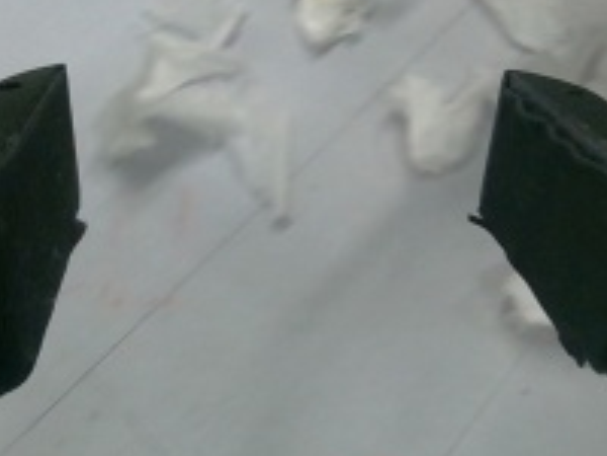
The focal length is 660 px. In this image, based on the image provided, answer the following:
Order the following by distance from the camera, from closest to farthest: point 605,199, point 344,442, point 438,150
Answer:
point 605,199 → point 344,442 → point 438,150

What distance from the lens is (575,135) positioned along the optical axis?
90 millimetres

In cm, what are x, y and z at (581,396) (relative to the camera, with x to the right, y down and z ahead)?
(7.8, 4.7, 19.9)

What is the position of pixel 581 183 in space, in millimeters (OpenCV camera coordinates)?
(36, -6, 89)

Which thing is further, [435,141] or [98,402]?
[435,141]

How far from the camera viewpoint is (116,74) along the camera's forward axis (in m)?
0.247

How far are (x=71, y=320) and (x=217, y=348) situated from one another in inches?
1.86

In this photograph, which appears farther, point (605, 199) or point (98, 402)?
point (98, 402)

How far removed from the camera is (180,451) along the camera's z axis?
7.43 inches

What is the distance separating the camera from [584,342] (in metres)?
0.093

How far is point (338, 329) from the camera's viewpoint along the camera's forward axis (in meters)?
0.206

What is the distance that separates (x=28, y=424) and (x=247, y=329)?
0.229 feet

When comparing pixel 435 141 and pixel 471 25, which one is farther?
pixel 471 25

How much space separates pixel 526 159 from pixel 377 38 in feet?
0.562

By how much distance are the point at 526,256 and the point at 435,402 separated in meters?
0.105

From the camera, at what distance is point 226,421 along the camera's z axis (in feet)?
0.632

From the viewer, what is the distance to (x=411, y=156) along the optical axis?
8.83 inches

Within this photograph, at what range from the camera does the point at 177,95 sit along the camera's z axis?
9.46 inches

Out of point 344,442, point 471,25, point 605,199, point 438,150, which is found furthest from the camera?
point 471,25

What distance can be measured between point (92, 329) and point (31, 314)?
4.81 inches

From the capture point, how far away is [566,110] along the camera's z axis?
0.094 metres

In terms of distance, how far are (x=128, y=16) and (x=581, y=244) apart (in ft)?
0.723

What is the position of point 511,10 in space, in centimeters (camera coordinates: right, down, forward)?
(8.2, -8.7, 26.3)
